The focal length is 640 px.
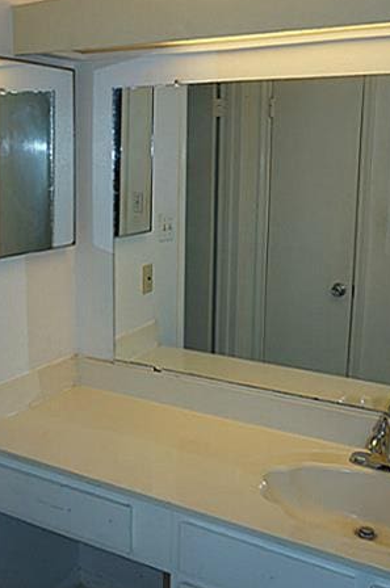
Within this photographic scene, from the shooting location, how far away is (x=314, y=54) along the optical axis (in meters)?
1.70

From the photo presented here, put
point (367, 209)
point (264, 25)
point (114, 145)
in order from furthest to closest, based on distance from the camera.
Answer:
point (114, 145) > point (367, 209) > point (264, 25)

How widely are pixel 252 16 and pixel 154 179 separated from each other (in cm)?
70

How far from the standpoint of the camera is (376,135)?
1.70 metres

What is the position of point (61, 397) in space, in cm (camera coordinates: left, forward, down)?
(44, 211, 34)

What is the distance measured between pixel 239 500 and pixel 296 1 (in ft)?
3.69

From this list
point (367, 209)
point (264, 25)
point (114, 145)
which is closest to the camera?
point (264, 25)

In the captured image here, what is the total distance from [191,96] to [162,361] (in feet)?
2.72

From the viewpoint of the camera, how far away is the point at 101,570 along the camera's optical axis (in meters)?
2.39

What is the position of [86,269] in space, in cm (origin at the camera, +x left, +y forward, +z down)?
(37, 216, -8)

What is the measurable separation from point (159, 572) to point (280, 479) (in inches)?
34.6

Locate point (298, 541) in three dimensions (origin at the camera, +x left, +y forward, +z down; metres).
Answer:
(-0.21, 1.35, 0.51)

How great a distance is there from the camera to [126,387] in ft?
6.96

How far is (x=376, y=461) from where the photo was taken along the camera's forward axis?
1.67 meters

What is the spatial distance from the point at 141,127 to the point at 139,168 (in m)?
0.13

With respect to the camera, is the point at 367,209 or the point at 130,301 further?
the point at 130,301

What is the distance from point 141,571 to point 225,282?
1115 mm

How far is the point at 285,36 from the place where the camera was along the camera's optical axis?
155cm

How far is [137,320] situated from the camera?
2136 mm

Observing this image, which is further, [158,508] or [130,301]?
[130,301]

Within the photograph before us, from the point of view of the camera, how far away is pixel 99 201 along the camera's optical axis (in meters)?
2.09

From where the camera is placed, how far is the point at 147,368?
81.9 inches
